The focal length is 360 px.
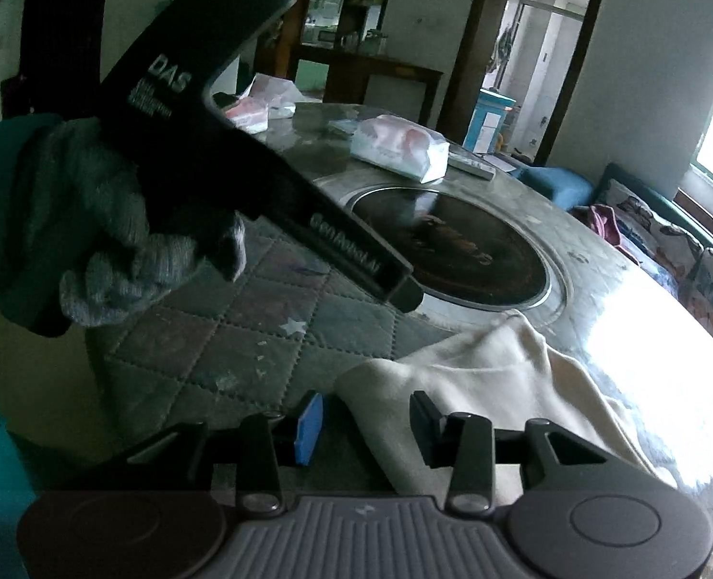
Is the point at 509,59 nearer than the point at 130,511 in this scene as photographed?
No

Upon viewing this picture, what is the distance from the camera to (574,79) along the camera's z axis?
4.792 feet

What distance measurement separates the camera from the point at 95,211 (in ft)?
0.344

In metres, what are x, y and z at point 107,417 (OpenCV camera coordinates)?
(-0.136, 0.066, 0.149)

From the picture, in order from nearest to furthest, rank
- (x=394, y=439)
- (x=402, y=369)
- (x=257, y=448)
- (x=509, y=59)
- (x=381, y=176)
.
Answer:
(x=257, y=448) < (x=394, y=439) < (x=402, y=369) < (x=381, y=176) < (x=509, y=59)

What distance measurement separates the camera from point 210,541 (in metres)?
0.038

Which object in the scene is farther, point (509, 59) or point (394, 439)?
point (509, 59)

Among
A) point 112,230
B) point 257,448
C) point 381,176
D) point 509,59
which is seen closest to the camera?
point 257,448

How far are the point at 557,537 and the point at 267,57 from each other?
4.394 m

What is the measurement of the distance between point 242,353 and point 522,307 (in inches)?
9.64

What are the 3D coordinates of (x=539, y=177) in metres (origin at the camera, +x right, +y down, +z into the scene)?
(0.687, -0.435, 1.180)

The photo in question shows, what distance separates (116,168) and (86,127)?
0.073 feet

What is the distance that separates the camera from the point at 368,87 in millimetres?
2534

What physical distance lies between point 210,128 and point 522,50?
4.386 meters

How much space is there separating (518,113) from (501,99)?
3.220 ft

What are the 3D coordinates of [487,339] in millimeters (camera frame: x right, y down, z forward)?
(84, 31, 218)

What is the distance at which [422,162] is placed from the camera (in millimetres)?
440

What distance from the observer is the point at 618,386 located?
237 mm

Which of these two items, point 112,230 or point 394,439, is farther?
point 394,439

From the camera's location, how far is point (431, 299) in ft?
0.930

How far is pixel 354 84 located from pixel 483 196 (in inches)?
100.19

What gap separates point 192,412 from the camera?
16.6 centimetres

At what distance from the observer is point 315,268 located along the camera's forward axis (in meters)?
0.281
